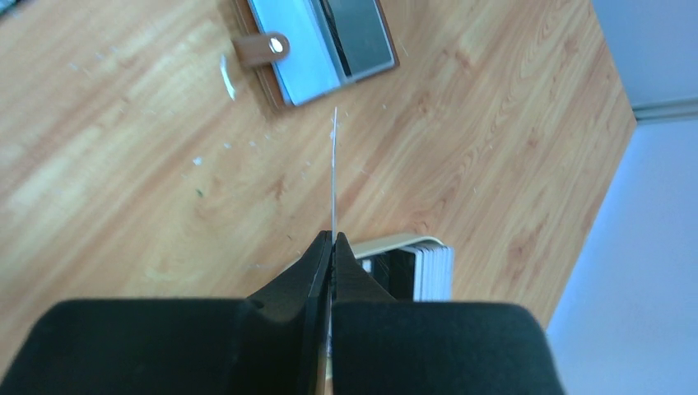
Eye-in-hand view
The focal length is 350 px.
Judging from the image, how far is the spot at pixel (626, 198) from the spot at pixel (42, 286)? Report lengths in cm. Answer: Around 84 cm, point to point.
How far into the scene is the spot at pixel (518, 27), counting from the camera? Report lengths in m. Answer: Around 0.49 m.
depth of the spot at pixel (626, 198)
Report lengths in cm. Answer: 66 cm or so.
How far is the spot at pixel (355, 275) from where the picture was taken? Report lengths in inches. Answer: Its depth is about 4 in.
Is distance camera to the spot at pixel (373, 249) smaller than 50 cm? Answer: Yep.
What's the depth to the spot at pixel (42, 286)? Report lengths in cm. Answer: Close to 23 cm.
